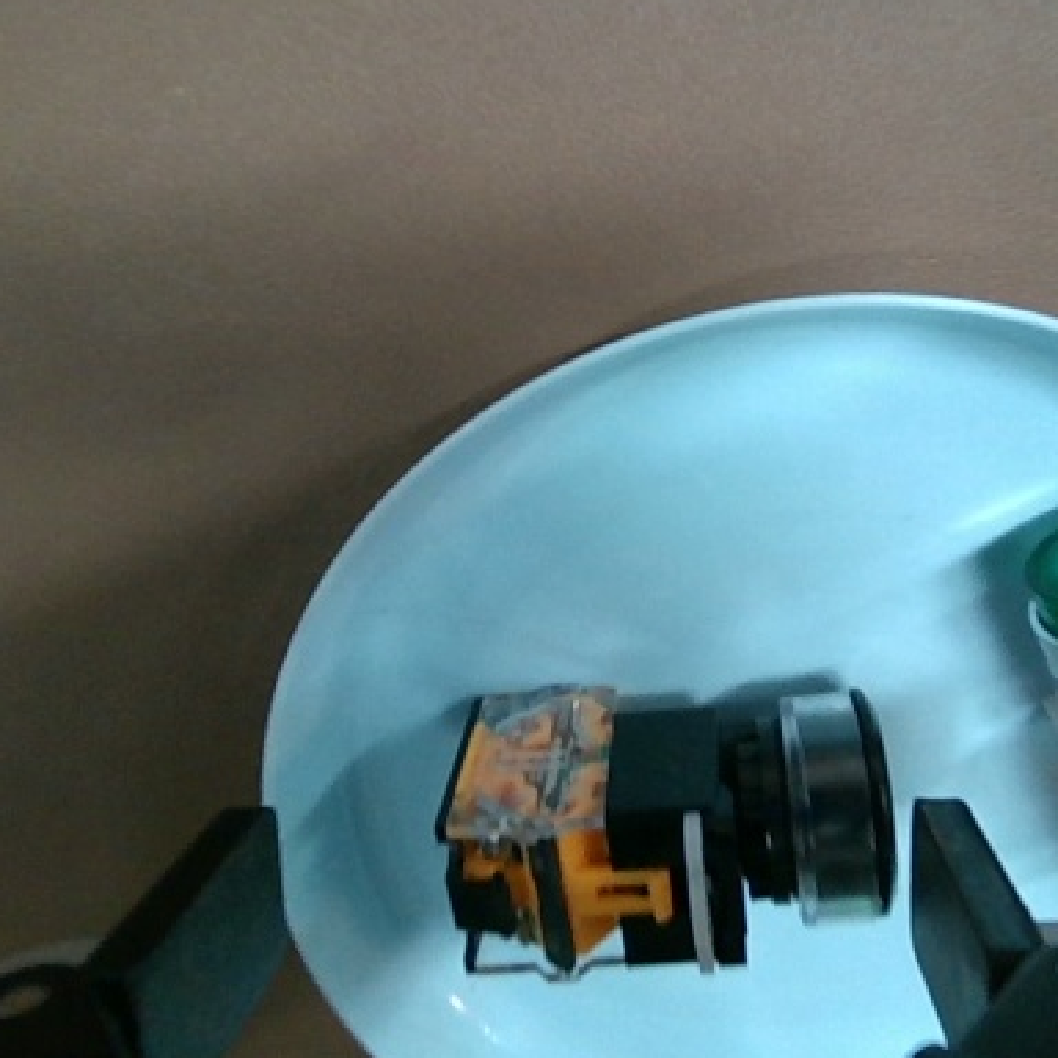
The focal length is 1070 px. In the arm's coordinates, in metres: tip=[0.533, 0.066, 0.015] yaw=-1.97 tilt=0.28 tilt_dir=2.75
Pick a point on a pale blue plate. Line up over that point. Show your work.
Pale blue plate: at (786, 491)
Going straight down, the gripper lands at: (603, 825)
Offset right in the picture ≈ 0.029 m
Offset up in the picture ≈ 0.046 m
Picture right, in the arm's axes = (cos(yaw), sin(yaw)) = (cos(-1.97), sin(-1.97)) = (-0.389, -0.921)
Picture up, in the arm's axes = (-sin(yaw), cos(yaw)) = (0.921, -0.389)
Move = offset right * picture right + offset up * picture up = 0.029 * (-0.389, -0.921) + 0.046 * (0.921, -0.389) = (0.031, -0.045) m
New position = tip + move = (0.533, 0.066) + (0.031, -0.045) = (0.564, 0.021) m
Length of the move = sqrt(0.031^2 + (-0.045)^2) = 0.055 m
Lined up to begin with (within 0.02 m)? 0.055 >= 0.02, so no
